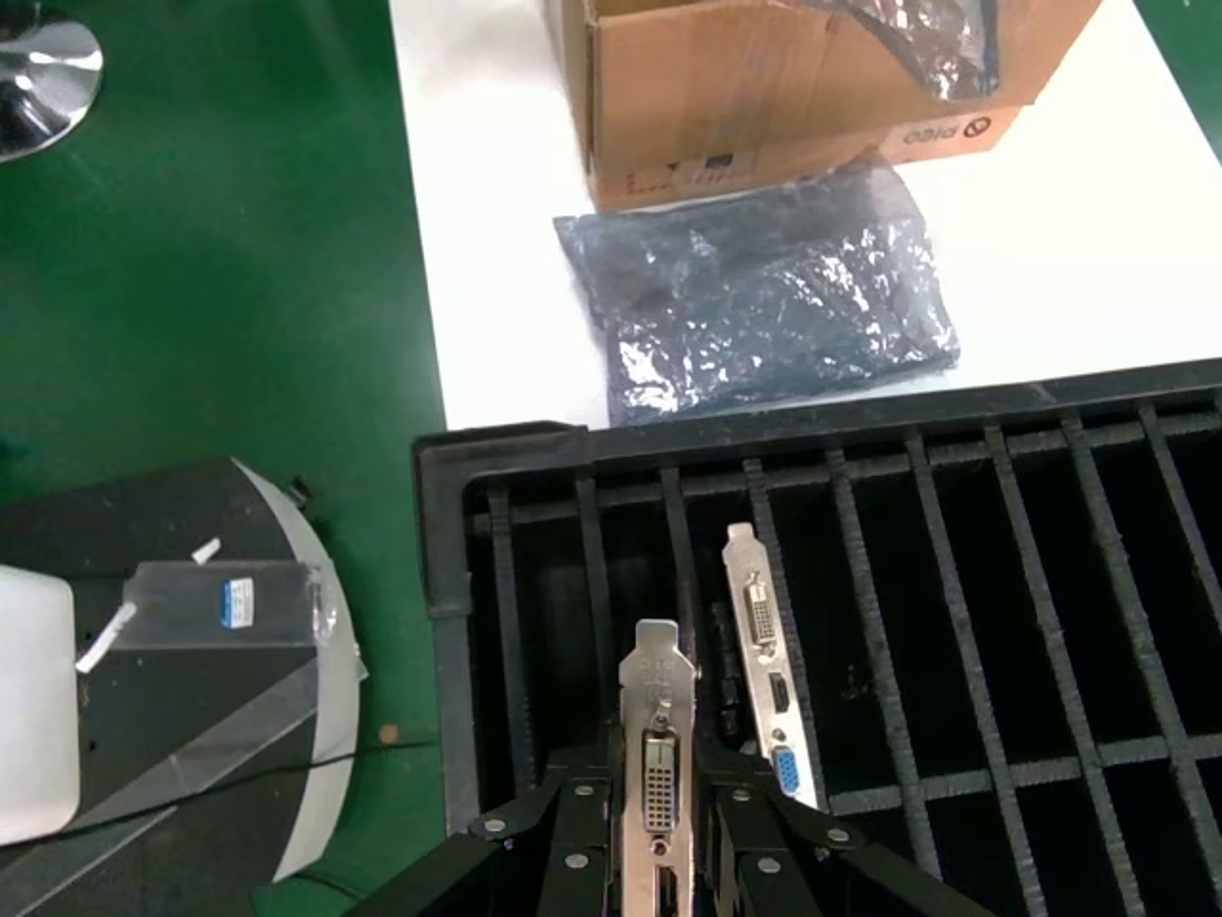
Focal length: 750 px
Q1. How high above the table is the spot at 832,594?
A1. 91 mm.

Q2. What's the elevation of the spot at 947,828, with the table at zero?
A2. 89 mm.

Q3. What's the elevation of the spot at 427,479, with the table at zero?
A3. 150 mm.

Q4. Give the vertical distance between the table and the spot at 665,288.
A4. 35 mm.

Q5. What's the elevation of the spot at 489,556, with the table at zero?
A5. 117 mm.

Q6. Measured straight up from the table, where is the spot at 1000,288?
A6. 0 mm.

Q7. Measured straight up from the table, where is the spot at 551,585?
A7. 20 mm.

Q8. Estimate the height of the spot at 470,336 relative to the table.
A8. 0 mm.

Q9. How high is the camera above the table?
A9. 454 mm.

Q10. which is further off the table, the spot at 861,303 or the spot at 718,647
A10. The spot at 718,647.

